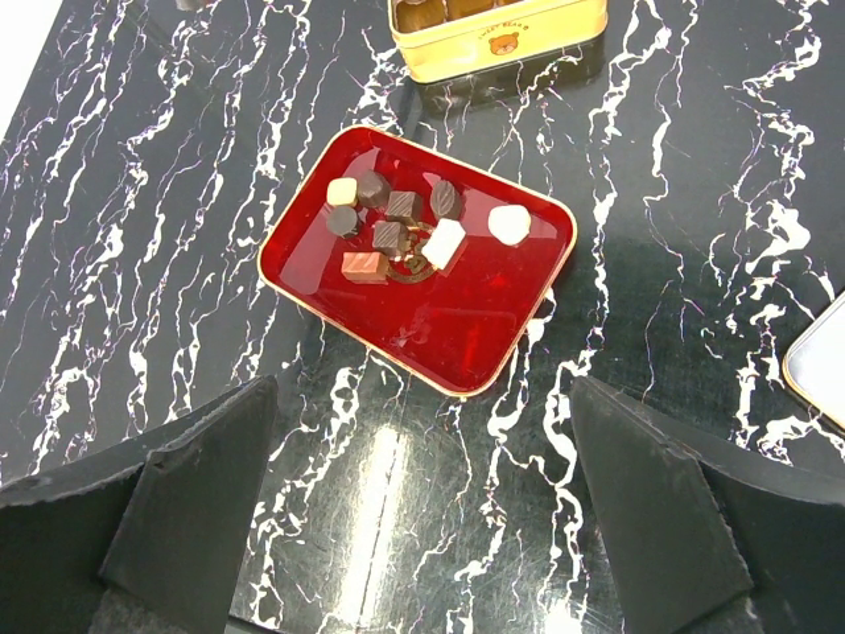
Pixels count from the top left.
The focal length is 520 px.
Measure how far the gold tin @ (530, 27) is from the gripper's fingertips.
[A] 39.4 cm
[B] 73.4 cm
A
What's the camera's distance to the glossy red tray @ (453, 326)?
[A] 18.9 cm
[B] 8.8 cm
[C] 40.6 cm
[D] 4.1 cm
C
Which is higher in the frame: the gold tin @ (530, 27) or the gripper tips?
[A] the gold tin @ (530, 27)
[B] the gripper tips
A
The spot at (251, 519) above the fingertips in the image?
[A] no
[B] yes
A
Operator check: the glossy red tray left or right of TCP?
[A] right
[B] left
A
